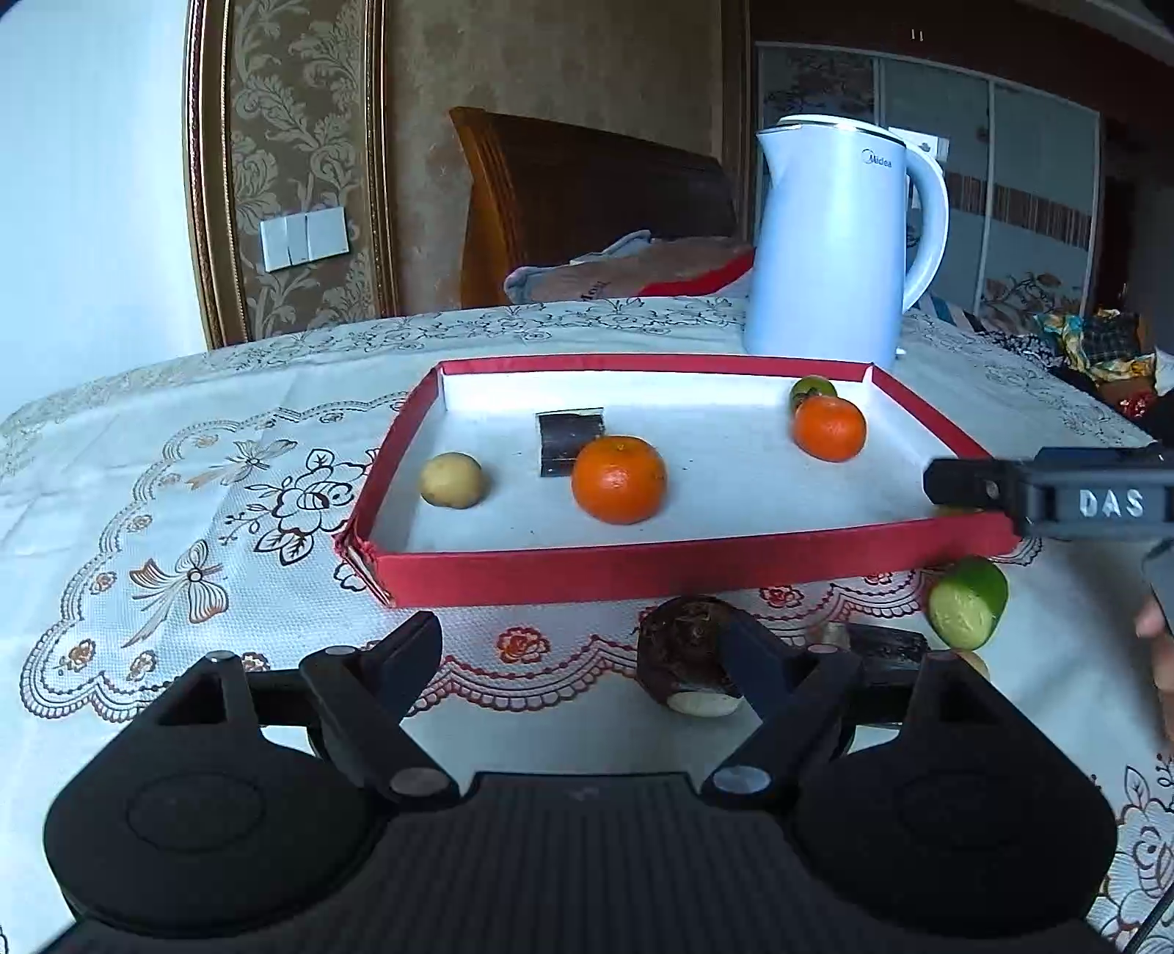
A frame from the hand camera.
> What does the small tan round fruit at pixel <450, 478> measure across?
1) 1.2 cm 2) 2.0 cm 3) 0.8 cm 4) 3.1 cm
4
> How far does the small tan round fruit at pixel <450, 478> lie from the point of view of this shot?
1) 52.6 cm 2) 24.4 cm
2
